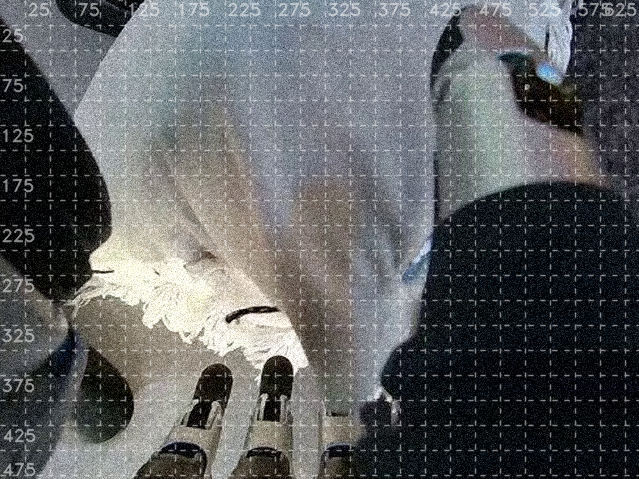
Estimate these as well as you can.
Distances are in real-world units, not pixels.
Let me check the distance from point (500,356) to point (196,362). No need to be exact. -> 327 mm.
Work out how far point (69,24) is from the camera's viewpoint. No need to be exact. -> 380 mm.
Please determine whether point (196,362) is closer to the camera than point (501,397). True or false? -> False.
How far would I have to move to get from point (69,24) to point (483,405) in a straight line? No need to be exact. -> 472 mm.
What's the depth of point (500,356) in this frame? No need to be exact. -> 47 mm.
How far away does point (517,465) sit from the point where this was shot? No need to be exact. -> 43 mm.
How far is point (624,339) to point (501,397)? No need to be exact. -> 14 mm.
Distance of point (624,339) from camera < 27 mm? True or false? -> False.
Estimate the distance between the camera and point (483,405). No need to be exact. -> 47 mm.
